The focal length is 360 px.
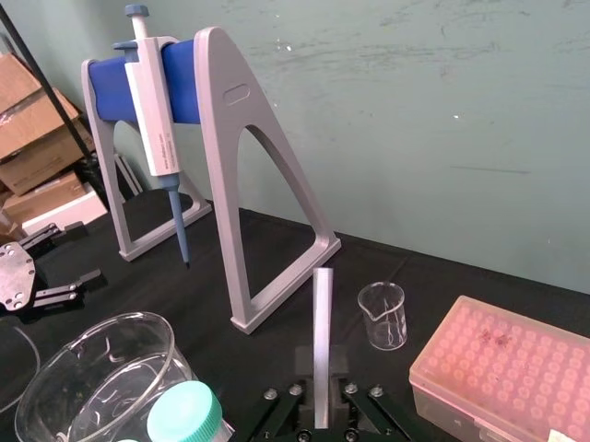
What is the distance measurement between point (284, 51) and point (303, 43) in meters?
0.05

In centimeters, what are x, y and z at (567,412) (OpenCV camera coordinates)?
(15.0, 10.4, 20.1)

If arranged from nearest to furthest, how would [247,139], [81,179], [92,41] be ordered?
1. [247,139]
2. [92,41]
3. [81,179]

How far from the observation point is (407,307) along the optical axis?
1.174 feet

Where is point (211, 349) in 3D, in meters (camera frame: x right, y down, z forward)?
(-0.090, 0.127, 0.373)

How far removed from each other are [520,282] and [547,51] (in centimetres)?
30.9

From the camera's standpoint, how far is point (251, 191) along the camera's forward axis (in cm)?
106.2

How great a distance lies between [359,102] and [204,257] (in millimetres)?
394

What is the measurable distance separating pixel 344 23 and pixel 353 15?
0.86 inches

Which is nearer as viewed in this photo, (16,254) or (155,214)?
(16,254)

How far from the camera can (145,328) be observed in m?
0.26

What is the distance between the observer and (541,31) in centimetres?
44.2

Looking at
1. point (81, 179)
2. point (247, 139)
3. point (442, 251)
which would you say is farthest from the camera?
point (81, 179)

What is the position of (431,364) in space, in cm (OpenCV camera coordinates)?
(9.0, 9.3, 24.4)

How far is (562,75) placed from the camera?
45.3cm

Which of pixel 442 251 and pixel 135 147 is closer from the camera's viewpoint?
pixel 442 251

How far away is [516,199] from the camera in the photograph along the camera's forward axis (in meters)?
0.58

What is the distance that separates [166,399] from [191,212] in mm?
465

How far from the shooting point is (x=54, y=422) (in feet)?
0.72

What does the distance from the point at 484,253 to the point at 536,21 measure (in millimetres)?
388

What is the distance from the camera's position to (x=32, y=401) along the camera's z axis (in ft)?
0.71

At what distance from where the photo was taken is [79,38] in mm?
1246

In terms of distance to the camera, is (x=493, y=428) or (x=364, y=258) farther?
(x=364, y=258)
